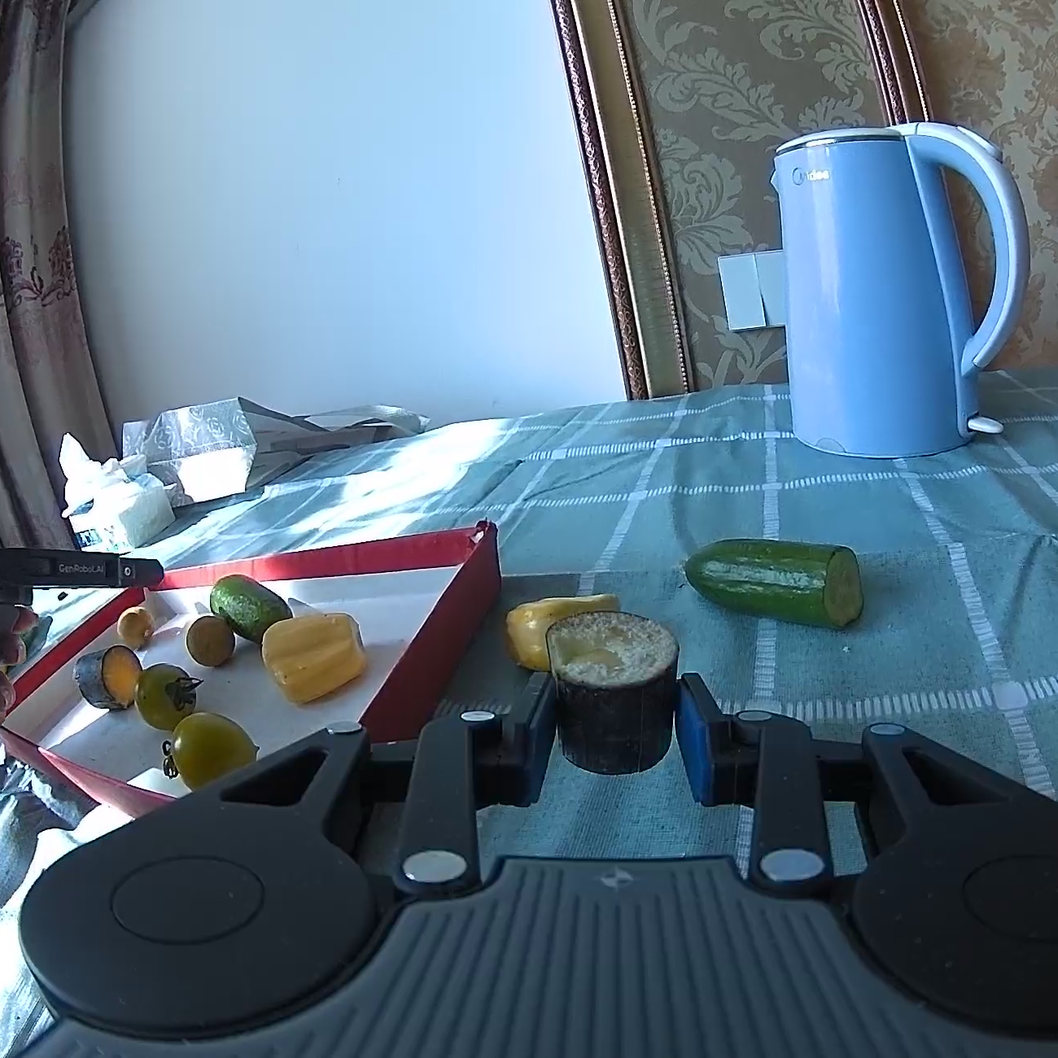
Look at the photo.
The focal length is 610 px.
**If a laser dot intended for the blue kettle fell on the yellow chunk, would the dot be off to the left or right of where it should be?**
left

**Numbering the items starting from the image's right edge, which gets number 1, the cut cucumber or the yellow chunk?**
the cut cucumber

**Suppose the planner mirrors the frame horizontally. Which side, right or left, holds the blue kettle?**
left

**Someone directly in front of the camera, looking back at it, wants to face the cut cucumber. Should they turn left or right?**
left

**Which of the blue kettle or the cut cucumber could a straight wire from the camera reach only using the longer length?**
the blue kettle

